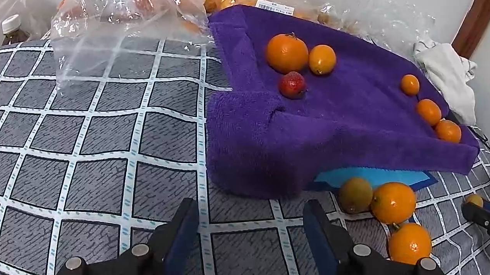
> Would a small pan to the left move the grey checked cloth at (52, 176) closer to the edge of the picture?
1. yes
2. no
2.
> If a hook dragged the grey checked cloth at (52, 176) horizontally until it reached the nearer side edge of the picture, would it move right or left?
1. left
2. right
1.
> Would lifting the white rag straight up in the picture leave it on the left side of the image?
1. yes
2. no
2.
> Turned upside down by a half turn, would the image show the white rag in its right half?
1. no
2. yes
1.
